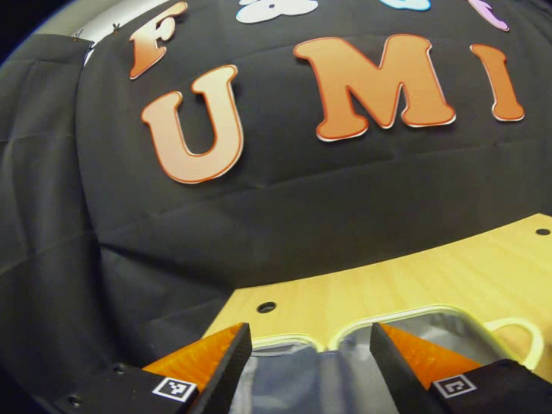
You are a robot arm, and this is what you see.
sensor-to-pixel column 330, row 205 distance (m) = 0.65
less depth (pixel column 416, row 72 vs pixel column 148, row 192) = pixel column 416, row 72
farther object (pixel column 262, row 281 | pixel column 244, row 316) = pixel column 262, row 281
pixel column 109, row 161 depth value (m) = 0.72
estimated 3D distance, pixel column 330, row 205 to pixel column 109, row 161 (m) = 0.78
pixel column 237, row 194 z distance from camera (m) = 0.68
